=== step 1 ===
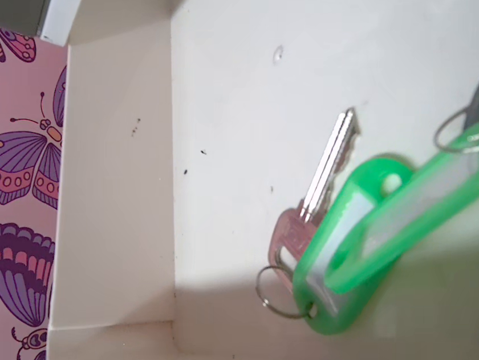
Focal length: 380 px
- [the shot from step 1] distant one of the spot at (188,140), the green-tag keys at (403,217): the spot at (188,140)
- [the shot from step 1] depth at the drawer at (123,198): 0.19 m
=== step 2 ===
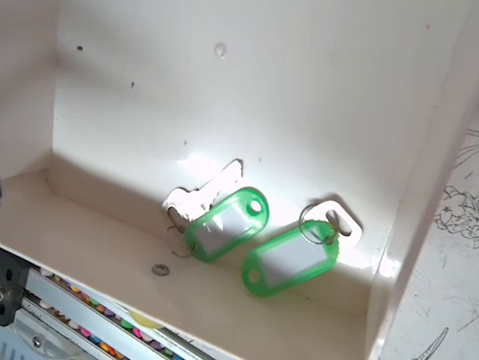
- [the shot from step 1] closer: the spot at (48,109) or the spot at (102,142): the spot at (102,142)
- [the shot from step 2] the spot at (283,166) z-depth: 0.18 m
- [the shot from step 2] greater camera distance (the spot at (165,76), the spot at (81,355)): the spot at (81,355)
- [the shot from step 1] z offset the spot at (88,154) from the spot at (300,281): 0.07 m
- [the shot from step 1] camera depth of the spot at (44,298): 0.58 m
